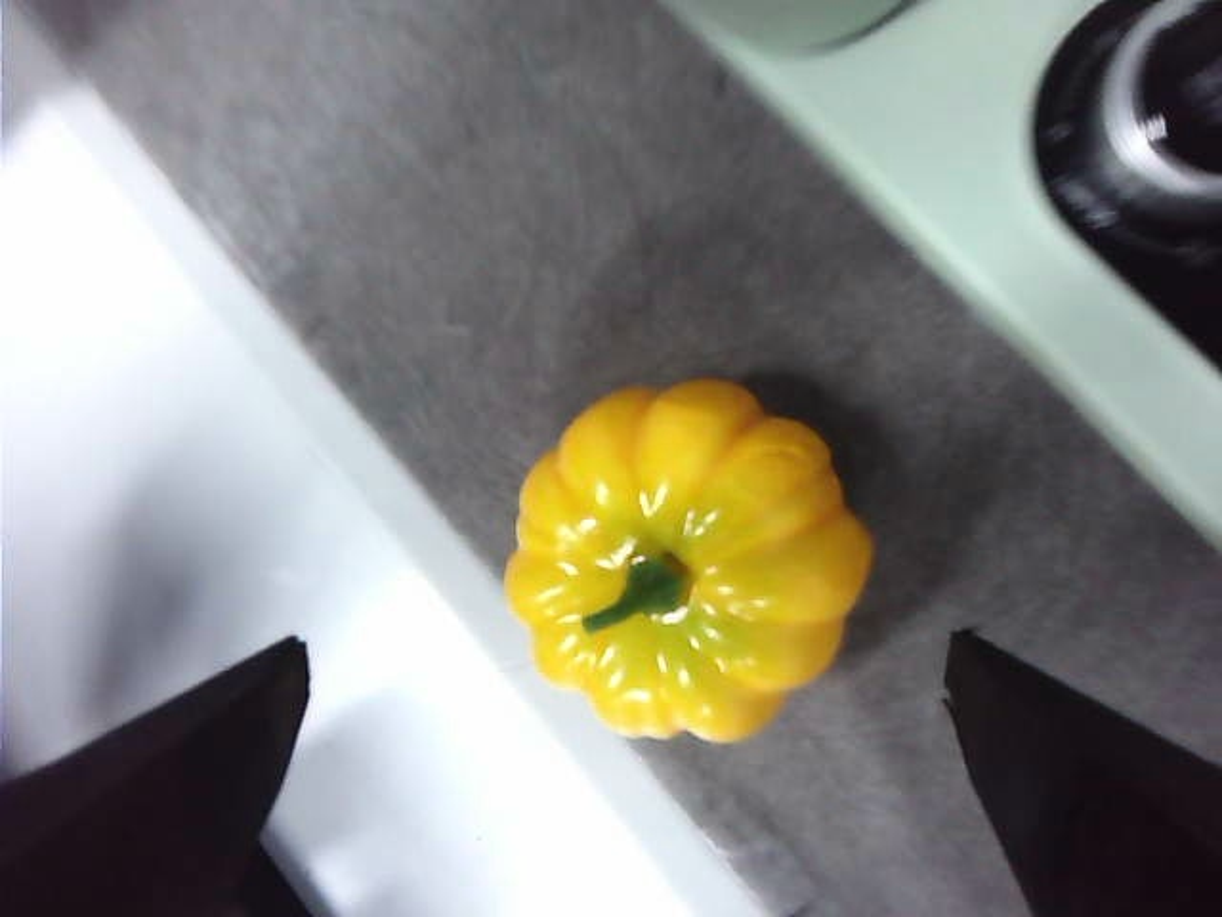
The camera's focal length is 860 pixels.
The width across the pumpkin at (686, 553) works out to 7.9 cm.
